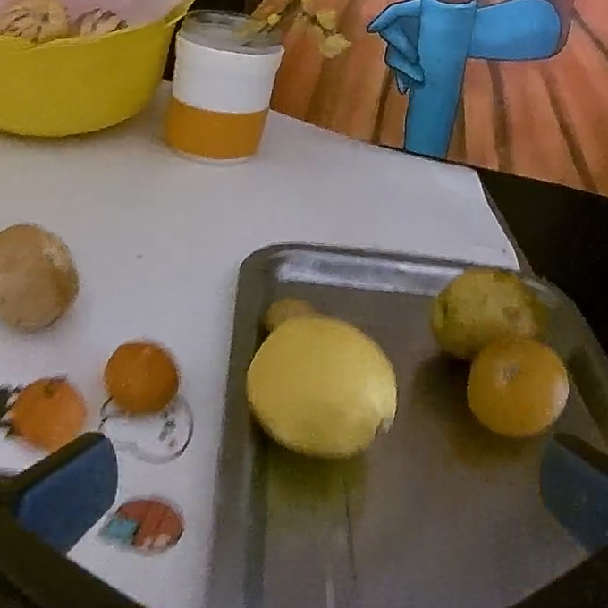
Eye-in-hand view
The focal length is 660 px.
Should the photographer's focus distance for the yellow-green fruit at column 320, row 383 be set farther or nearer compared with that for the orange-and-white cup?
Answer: nearer
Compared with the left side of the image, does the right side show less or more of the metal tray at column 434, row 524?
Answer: more
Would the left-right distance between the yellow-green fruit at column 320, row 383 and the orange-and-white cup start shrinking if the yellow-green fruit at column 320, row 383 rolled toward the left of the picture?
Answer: yes
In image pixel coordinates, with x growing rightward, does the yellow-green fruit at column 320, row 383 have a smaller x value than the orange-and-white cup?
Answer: no
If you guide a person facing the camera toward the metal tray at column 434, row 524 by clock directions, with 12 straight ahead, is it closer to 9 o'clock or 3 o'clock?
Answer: 9 o'clock
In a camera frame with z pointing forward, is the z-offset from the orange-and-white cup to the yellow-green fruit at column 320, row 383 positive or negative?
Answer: negative
